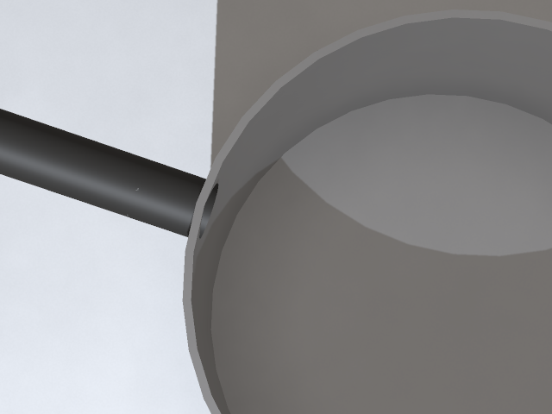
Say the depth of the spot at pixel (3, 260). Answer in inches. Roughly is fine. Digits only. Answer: 30
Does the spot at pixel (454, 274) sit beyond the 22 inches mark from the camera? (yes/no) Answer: yes
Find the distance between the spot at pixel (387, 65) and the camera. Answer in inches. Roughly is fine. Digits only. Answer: 28
